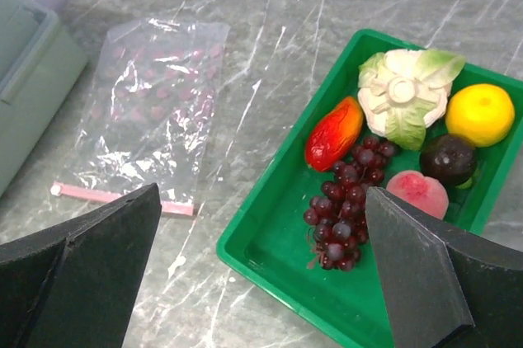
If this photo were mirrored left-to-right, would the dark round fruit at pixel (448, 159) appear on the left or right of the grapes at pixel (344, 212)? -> Left.
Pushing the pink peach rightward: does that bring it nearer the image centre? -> No.
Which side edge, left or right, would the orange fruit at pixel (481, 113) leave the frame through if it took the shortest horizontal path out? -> Right.
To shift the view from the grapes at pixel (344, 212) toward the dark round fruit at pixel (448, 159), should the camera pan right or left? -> Right.
